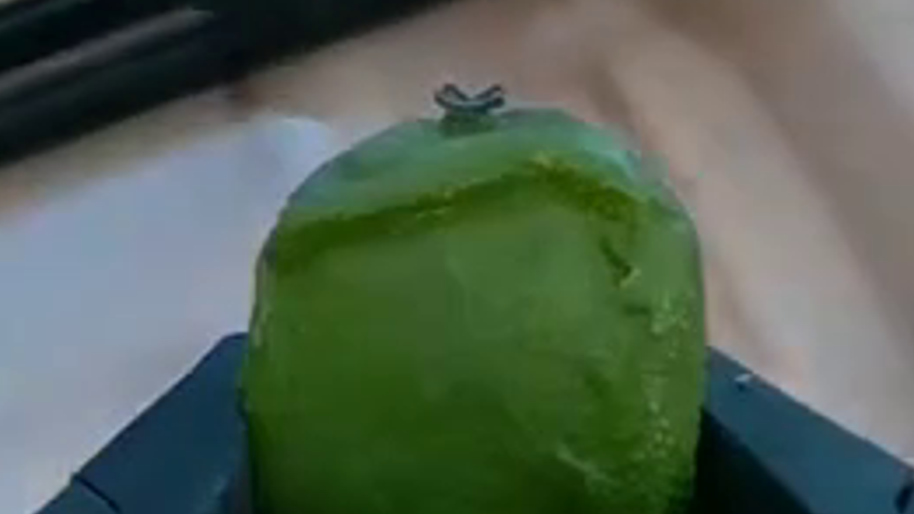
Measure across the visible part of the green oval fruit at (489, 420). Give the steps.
Physical size ≈ 3.3 cm
Endpoints: (247, 397), (696, 441)
Size in the image = √((696 − 247)² + (441 − 397)²) = 451 px
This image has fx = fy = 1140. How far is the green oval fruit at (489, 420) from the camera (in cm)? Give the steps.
Distance from the camera = focal length × physical size ÷ size in the image = 1140 × 3.3 ÷ 451 = 8.3 cm
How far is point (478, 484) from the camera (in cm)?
8.0
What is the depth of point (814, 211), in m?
0.316
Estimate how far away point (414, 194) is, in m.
0.089
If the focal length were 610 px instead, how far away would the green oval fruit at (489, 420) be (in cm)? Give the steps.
Distance from the camera = focal length × physical size ÷ size in the image = 610 × 3.3 ÷ 451 = 4.5 cm
